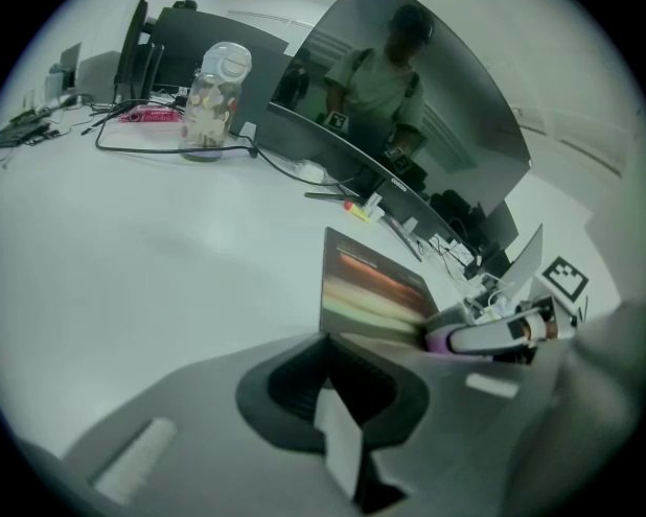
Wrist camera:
Seen from the camera, the spot at [338, 238] lies at a depth of 23 cm.
From the camera, the spot at [258, 249] is more distant than the spot at [266, 310] by 3 cm.
The segment joining the spot at [258, 249] and the spot at [338, 238] has a length of 12 cm.
